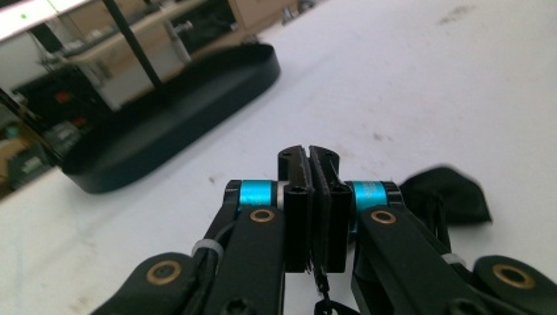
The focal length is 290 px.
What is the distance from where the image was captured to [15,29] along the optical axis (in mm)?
1245

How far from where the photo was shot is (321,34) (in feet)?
1.459

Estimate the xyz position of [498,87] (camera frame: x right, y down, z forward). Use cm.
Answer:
(17.5, -5.6, 22.5)

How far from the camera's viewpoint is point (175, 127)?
293 millimetres

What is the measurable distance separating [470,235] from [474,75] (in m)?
0.164

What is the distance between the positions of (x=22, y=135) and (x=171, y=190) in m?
2.425

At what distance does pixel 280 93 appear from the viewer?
1.107ft

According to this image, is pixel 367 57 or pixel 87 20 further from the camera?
pixel 87 20

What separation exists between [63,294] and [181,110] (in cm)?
25.1

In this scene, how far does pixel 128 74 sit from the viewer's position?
1709mm

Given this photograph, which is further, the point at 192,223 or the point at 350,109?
the point at 350,109

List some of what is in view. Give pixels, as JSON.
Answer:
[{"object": "black bow tie", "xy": [447, 197]}]

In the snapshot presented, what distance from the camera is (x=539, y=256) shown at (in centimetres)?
13.1

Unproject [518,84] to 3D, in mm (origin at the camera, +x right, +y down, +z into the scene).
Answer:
(186, -57, 220)

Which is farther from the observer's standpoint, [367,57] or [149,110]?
[149,110]

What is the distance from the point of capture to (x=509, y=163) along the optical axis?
0.562ft

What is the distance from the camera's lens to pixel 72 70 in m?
2.231

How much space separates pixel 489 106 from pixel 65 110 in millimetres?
2841
